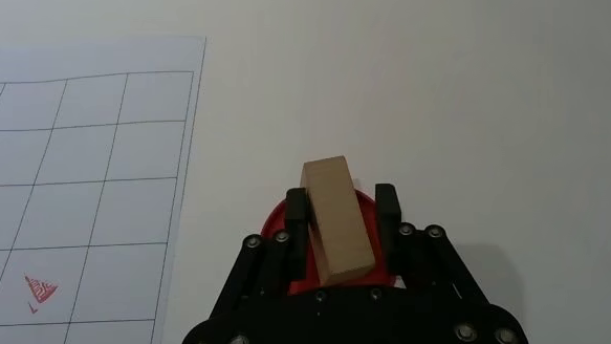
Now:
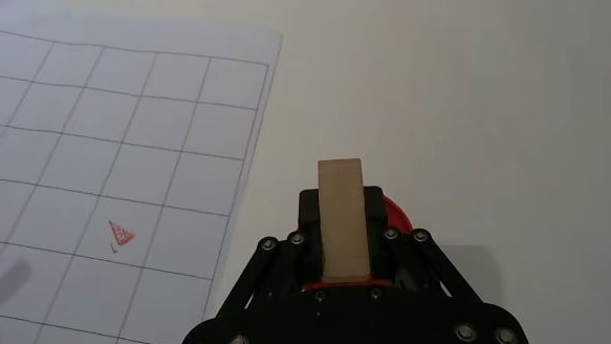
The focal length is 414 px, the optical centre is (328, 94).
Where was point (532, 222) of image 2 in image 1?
[498, 186]
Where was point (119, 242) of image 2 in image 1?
[39, 299]
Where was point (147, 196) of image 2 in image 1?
[69, 239]
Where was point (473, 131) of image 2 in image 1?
[420, 102]
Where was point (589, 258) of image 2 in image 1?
[562, 212]
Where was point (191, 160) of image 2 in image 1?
[117, 189]
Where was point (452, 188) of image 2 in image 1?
[408, 166]
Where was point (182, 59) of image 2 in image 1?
[96, 81]
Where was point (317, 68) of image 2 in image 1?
[245, 66]
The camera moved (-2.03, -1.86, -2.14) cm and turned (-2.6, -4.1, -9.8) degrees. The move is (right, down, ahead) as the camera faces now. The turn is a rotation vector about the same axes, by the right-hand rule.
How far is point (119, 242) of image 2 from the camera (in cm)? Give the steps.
In image 1: (39, 299)
Lens distortion: small
Without the rotation = (39, 299) rotated by (2.6, 4.1, 9.8) degrees = (59, 221)
Parallax in x = 59 - 119 = -60 px
Pixels from centre = 59 - 328 = -269 px
Depth = (focal length * move right - pixels from centre * move ahead) / parallax = (414 * (-2.03) - (-269) * (-2.14)) / (-60) = (-840.42 - 575.66) / (-60) = -1416.08 / (-60) = 23.6 cm
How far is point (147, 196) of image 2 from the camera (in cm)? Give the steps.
In image 1: (69, 239)
Lens distortion: small
Without the rotation = (69, 239) rotated by (2.6, 4.1, 9.8) degrees = (93, 172)
Parallax in x = 93 - 147 = -54 px
Pixels from centre = 93 - 328 = -235 px
Depth = (focal length * move right - pixels from centre * move ahead) / parallax = (414 * (-2.03) - (-235) * (-2.14)) / (-54) = (-840.42 - 502.9) / (-54) = -1343.32 / (-54) = 24.9 cm
